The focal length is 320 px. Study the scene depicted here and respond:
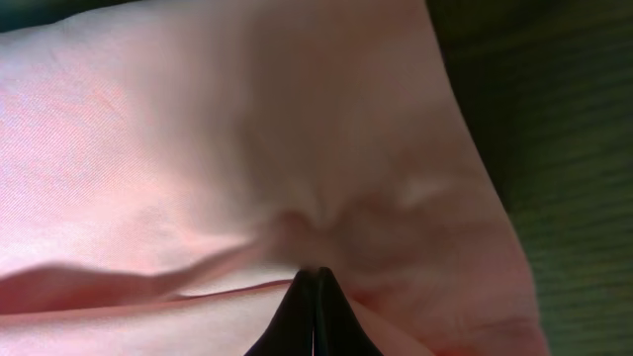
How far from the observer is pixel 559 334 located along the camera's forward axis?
9.9cm

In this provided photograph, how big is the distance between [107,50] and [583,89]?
120mm

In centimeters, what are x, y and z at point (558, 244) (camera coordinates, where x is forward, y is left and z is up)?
(9.0, -6.9, -1.9)

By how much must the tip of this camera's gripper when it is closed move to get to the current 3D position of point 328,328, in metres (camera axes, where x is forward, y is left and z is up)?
(-0.034, -0.003, 0.006)

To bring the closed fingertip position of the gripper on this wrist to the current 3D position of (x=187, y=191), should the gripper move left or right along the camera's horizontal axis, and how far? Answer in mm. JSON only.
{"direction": "left", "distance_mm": 37}

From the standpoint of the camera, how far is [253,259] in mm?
101

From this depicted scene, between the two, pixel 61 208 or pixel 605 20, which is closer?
pixel 605 20

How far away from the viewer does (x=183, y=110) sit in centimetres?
8.7

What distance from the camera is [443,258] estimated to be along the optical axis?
9.4 centimetres

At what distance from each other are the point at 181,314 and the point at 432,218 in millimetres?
90

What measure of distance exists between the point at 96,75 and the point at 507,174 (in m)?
0.11

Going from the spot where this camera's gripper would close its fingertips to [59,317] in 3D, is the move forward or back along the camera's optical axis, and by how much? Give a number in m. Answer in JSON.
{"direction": "forward", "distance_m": 0.023}

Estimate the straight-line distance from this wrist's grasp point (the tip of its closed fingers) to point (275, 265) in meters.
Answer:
0.01

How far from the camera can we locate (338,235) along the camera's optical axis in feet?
0.32

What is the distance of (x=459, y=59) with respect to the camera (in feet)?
0.26

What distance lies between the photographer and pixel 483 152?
85mm

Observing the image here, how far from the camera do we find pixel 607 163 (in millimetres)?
81

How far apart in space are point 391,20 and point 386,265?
0.07 m

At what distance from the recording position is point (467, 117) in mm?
83

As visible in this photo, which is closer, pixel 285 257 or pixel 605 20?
pixel 605 20

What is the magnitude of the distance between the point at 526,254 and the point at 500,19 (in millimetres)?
65

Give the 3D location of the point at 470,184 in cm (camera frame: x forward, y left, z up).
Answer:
(8.8, -4.3, -0.2)

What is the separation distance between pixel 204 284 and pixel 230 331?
0.065 feet

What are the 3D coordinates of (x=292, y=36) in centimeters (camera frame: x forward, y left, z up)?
(7.9, 0.5, 3.5)
